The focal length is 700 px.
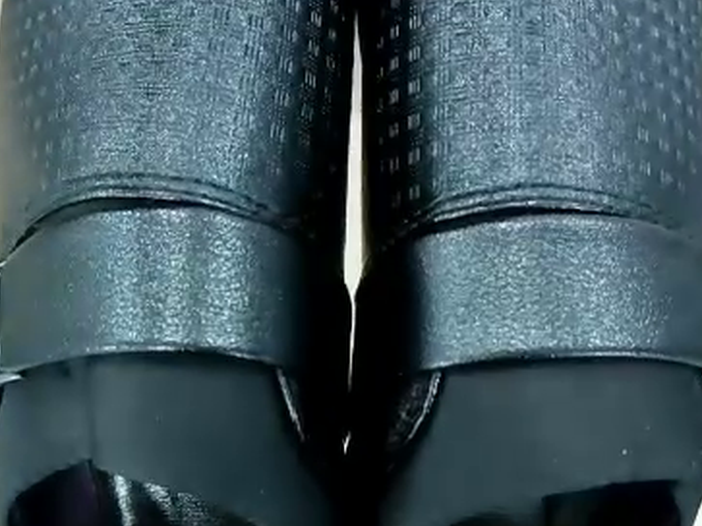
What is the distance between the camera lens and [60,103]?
10.6cm

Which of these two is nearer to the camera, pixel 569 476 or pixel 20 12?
pixel 569 476

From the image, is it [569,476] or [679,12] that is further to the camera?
[679,12]

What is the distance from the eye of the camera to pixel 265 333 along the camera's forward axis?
0.326ft

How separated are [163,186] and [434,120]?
44 mm

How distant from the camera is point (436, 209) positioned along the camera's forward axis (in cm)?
10.8

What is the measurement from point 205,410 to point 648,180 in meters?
0.076

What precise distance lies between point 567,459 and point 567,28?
2.63 inches

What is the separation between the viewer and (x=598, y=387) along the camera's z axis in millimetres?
92

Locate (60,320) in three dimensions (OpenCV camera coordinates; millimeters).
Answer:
(-43, 8, 97)

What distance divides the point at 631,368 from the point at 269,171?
62mm

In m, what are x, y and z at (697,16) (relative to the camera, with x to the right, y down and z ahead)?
(0.066, -0.047, 0.116)

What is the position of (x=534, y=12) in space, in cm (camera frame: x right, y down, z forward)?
(3.0, -4.1, 10.6)

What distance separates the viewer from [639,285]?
0.314 feet

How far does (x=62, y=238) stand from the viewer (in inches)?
3.94

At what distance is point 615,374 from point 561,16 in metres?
0.057

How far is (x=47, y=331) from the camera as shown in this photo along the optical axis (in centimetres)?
9.7

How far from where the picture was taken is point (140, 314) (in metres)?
0.094

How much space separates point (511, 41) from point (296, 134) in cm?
3.8

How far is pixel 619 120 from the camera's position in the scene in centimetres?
10.5
